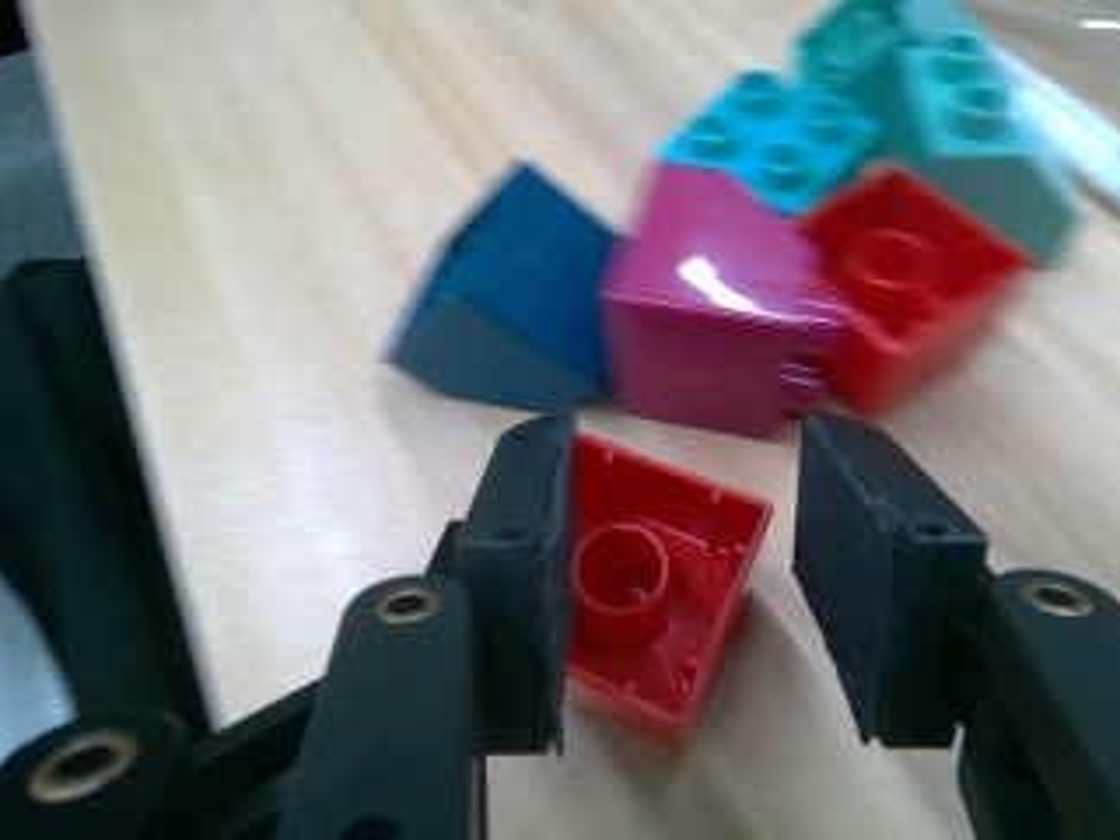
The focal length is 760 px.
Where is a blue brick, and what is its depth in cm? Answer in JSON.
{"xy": [498, 330], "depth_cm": 12.0}
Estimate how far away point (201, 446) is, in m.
0.141
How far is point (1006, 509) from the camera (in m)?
0.125
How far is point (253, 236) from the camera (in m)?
0.170
